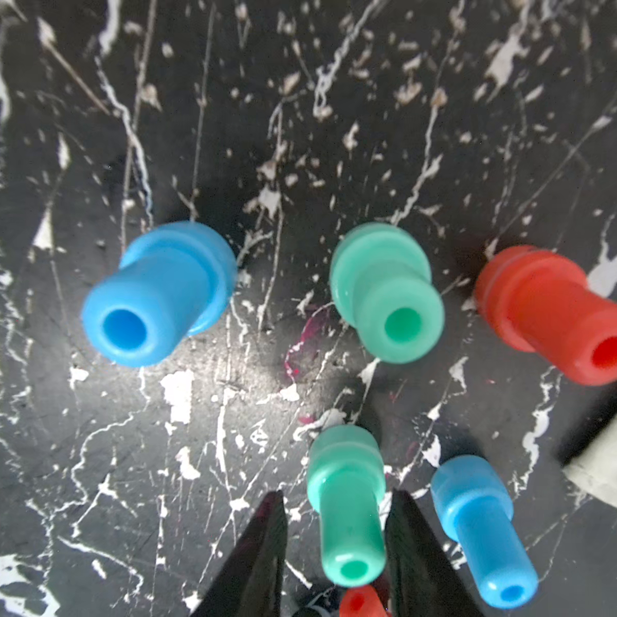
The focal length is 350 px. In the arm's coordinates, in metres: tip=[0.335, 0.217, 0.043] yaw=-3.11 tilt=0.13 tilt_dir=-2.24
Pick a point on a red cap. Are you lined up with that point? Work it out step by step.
Red cap: at (541, 309)
Going straight down, the gripper lands at: (340, 488)
Error right in the picture ≈ 0.048 m
Error up in the picture ≈ 0.053 m
Picture right, in the arm's axes = (cos(yaw), sin(yaw)) = (cos(-3.11), sin(-3.11)) = (-1.000, -0.032)
Picture up, in the arm's axes = (-sin(yaw), cos(yaw)) = (0.032, -1.000)
Move = error right · picture right + error up · picture up = 0.048 · (-1.000, -0.032) + 0.053 · (0.032, -1.000) = (-0.046, -0.055) m
New position = tip + move = (0.335, 0.217) + (-0.046, -0.055) = (0.289, 0.162) m
Distance to move = √((-0.046)² + (-0.055)²) = 0.072 m
Lined up (within 0.02 m)? 0.072 ≥ 0.02, so no
